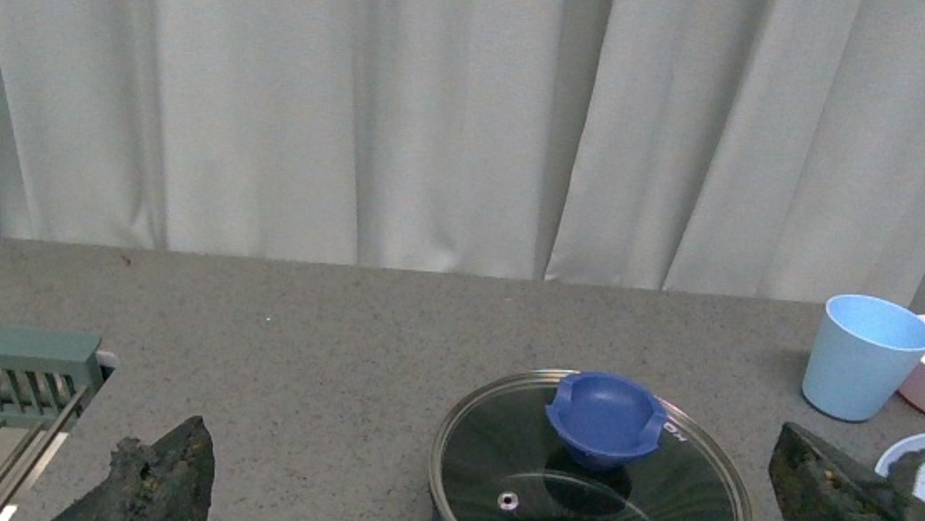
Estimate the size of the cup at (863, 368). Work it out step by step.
Real size ≈ 10.4 cm
Edges: (847, 419), (886, 302)
Size in the image = √((886 − 847)² + (419 − 302)²) = 123 px
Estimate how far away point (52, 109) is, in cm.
62.7
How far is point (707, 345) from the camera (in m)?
0.630
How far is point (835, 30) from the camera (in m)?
0.548
